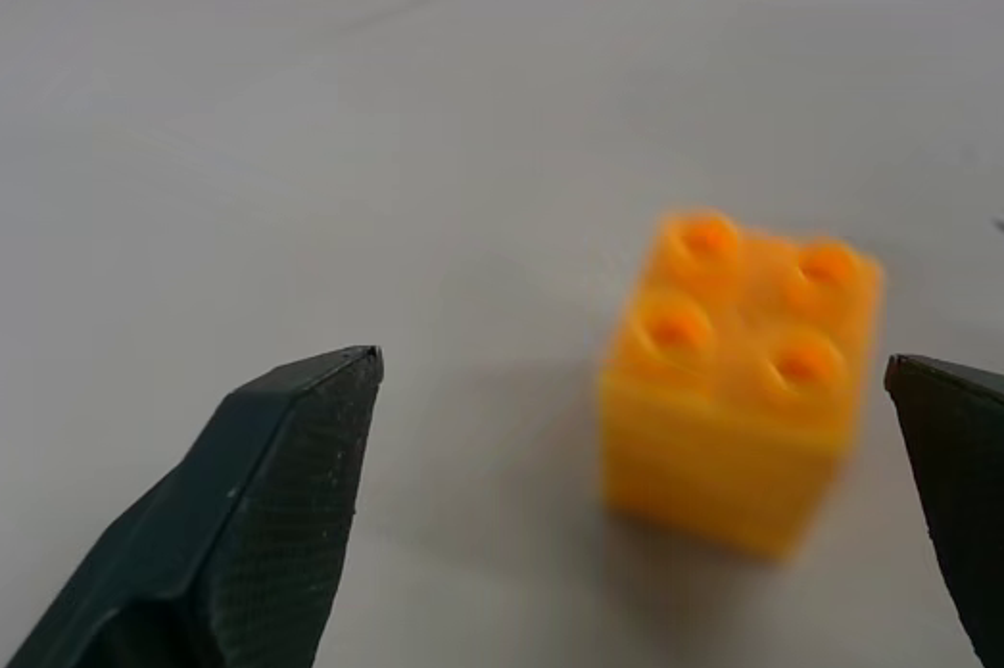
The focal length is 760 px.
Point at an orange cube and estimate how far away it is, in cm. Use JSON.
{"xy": [743, 342], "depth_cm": 10.2}
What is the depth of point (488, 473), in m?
0.12
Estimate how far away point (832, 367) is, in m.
0.10
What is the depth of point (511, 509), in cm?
11.7
